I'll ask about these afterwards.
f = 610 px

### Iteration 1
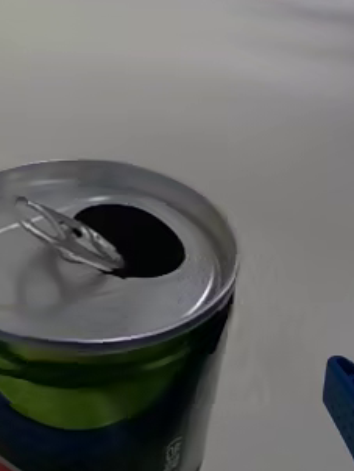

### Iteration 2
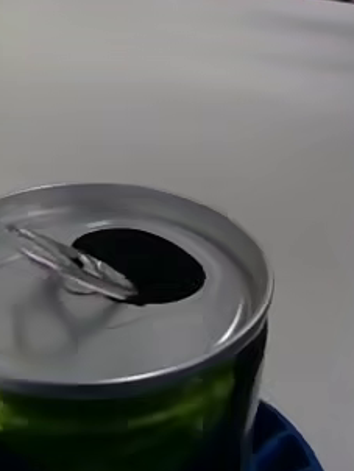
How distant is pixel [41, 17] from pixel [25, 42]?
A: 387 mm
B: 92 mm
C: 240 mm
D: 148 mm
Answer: B: 92 mm
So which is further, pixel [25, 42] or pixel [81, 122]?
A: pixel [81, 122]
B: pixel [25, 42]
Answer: B: pixel [25, 42]
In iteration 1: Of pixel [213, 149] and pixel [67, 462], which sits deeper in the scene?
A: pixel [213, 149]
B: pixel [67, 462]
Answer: A: pixel [213, 149]
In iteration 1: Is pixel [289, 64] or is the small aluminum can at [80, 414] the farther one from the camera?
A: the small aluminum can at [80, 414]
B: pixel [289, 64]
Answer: B: pixel [289, 64]
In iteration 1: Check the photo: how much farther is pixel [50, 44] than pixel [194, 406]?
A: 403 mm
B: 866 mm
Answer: A: 403 mm
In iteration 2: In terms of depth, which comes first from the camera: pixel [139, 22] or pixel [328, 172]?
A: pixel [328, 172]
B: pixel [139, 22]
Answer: A: pixel [328, 172]
